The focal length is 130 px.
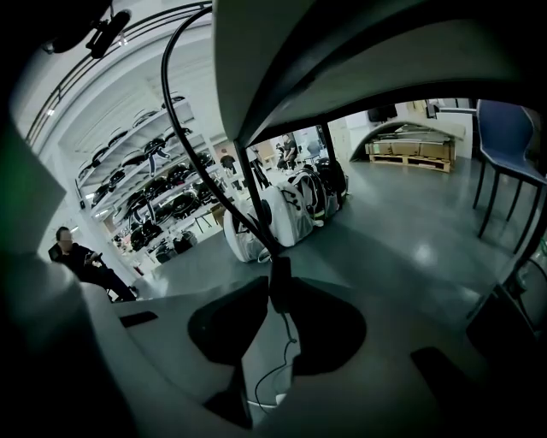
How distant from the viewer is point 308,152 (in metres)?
3.832

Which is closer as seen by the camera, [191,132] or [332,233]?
[332,233]

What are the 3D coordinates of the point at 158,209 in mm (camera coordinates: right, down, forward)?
(-1523, -73, 1304)

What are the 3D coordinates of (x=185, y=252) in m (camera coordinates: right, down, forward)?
(-1.201, 0.497, 1.446)

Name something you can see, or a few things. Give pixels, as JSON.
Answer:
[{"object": "blue chair", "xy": [509, 145]}, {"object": "inline switch", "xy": [279, 285]}, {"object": "black cord", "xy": [185, 144]}, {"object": "seated person", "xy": [77, 251]}]

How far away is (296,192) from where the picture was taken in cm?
79.1

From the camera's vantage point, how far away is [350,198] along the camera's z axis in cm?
110.8

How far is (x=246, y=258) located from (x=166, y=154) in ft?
4.207

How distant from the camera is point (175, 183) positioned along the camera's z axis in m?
1.201

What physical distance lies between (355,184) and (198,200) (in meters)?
1.920

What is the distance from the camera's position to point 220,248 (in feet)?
4.028

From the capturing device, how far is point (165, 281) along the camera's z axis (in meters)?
1.026

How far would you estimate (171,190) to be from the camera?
3.876 ft

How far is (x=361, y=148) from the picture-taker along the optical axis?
5.809ft

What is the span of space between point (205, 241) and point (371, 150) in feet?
8.923

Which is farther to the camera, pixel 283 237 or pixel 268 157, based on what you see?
pixel 268 157

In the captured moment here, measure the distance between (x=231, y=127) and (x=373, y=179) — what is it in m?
1.560

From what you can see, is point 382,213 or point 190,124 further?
point 190,124
